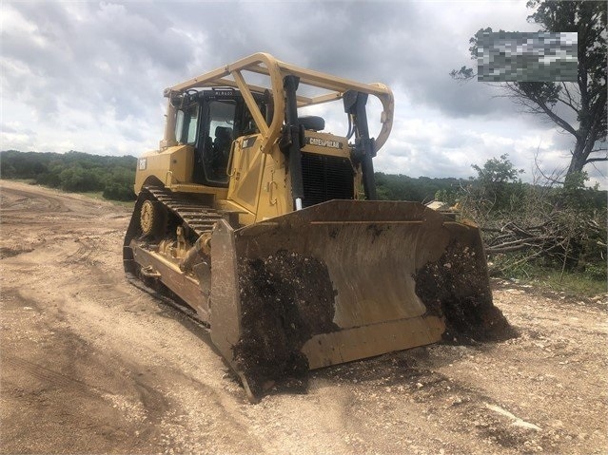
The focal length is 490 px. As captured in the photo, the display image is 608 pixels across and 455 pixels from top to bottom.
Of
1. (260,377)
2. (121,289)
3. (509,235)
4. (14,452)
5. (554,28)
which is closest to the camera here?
(14,452)

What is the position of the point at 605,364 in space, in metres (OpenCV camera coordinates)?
(2.73, 1.24, 4.45)

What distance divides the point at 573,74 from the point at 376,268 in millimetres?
4249

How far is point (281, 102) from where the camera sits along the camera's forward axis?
15.9ft

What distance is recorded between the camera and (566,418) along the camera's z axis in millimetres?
3330

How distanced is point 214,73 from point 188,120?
1150 millimetres

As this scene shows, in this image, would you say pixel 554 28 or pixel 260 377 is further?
pixel 554 28

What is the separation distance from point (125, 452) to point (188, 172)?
175 inches

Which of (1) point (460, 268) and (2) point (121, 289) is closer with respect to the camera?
(1) point (460, 268)

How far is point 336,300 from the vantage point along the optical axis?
4.38m

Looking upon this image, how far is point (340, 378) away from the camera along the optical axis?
3914 millimetres

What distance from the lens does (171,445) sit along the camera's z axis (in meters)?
2.92

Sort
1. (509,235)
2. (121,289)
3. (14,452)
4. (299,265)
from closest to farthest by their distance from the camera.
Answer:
1. (14,452)
2. (299,265)
3. (121,289)
4. (509,235)

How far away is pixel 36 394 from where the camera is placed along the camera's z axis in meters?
3.46

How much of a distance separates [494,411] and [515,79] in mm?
4143

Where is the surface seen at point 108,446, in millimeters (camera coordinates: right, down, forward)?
(-1140, 1285, 2869)

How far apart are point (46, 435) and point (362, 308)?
262 centimetres

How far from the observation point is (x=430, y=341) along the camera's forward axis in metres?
4.66

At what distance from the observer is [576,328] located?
226 inches

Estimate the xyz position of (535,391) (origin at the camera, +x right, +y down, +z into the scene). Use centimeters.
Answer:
(177, 126, 375)

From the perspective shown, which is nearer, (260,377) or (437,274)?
(260,377)

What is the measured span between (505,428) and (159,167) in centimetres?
551

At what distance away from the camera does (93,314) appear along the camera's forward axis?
18.6ft
